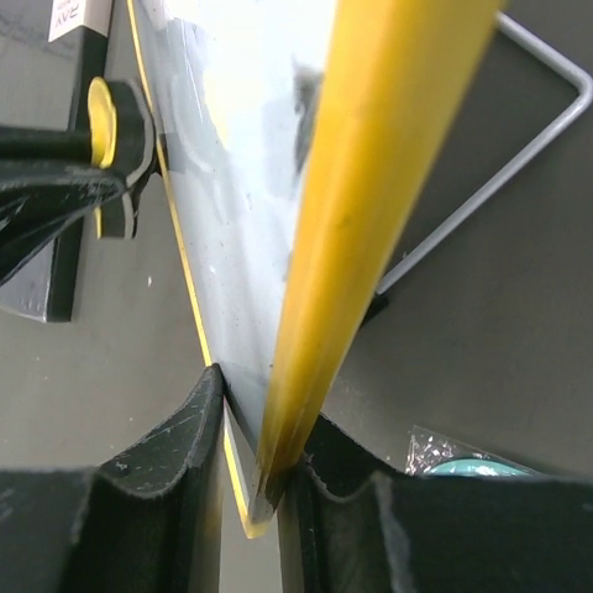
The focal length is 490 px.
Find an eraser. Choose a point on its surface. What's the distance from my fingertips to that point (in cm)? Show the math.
Where the fingertips would meet: at (253, 366), depth ≈ 14.9 cm
Eraser: at (101, 105), depth ≈ 18.9 cm
Ahead = object depth − fingertip depth = 18.9 − 14.9 = 4.0 cm
Right of the fingertips ≈ -6.0 cm
Down from the fingertips ≈ -9.7 cm
Total distance = √(ahead² + right² + down²) = √(4.0² + (-6.0)² + (-9.7)²) = 12.1 cm
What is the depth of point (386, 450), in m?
0.203
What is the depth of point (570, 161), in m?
0.164
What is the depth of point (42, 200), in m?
0.191
